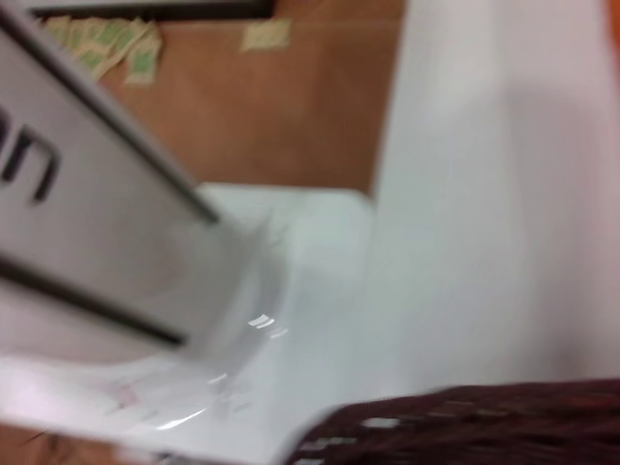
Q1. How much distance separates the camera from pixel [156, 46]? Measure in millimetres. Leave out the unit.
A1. 1159

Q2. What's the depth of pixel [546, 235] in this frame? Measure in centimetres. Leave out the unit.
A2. 29

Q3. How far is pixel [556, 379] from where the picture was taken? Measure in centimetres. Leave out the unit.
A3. 27

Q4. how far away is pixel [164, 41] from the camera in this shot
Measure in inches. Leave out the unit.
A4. 46

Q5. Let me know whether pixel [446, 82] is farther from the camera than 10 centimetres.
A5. Yep

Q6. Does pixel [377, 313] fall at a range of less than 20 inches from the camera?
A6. Yep

